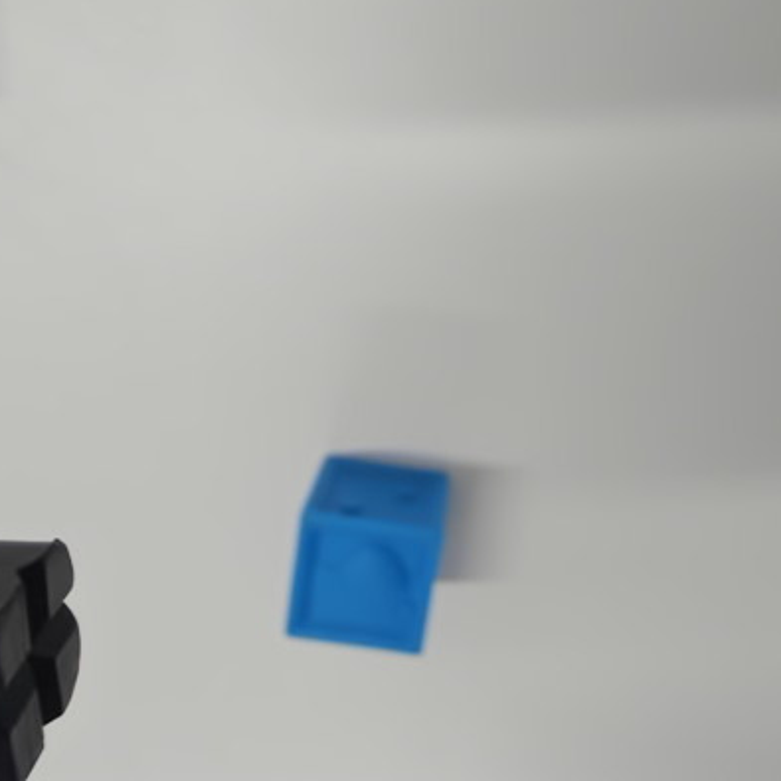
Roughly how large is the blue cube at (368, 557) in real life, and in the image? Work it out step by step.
Real size ≈ 7.2 cm
Edges: (356, 642), (382, 462)
Apparent size = sqrt((382 - 356)^2 + (642 - 462)^2) = 182 px
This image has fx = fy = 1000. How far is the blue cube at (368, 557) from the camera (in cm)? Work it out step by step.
Distance from the camera = focal length * real size / apparent size = 1000 * 7.2 / 182 = 39.6 cm
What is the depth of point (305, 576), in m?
0.380
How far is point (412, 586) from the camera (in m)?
0.380
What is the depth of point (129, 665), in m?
0.450
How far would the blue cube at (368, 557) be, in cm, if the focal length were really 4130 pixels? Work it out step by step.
Distance from the camera = focal length * real size / apparent size = 4130 * 7.2 / 182 = 163.4 cm
